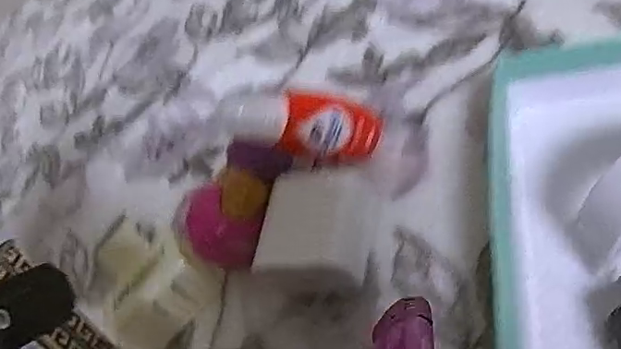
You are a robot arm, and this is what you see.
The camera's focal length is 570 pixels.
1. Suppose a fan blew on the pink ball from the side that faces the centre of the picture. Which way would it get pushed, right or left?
Left
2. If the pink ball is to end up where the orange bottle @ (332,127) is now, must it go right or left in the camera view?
Right
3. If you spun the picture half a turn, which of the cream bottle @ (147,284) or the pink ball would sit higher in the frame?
The cream bottle
